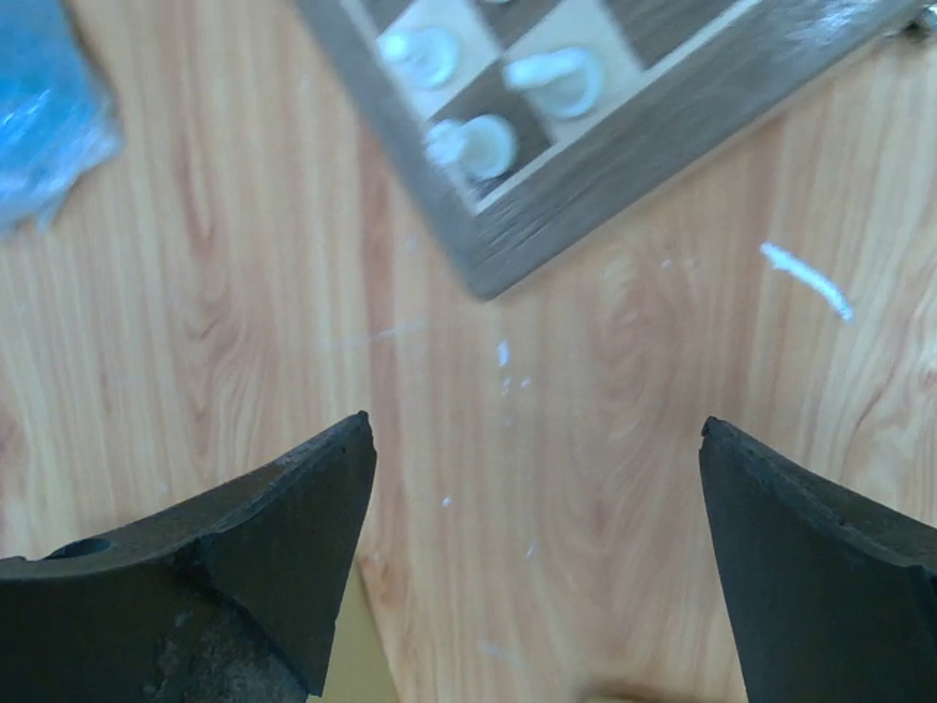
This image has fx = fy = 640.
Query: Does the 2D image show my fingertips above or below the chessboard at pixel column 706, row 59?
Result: below
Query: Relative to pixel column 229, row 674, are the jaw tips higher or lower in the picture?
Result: higher
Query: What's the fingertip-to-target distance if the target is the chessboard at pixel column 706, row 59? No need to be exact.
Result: 4 in
